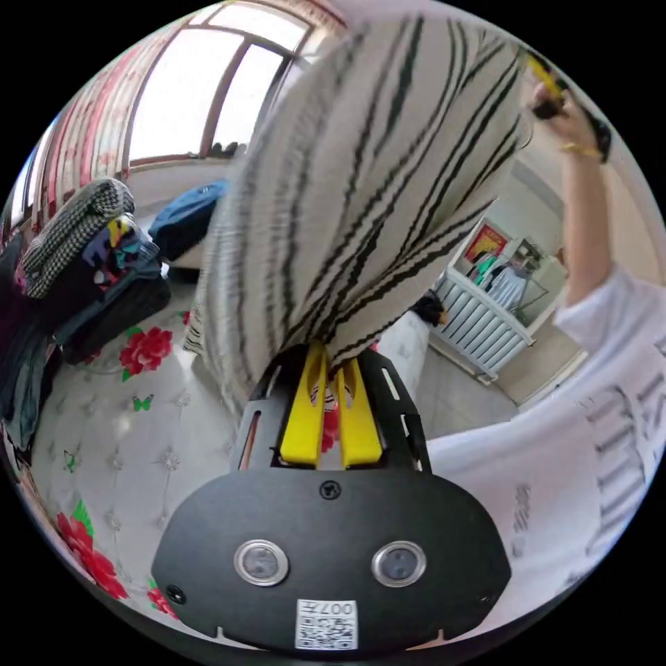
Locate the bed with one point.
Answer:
[139,430]

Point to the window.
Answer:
(201, 90)

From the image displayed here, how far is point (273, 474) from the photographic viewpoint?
4.8cm
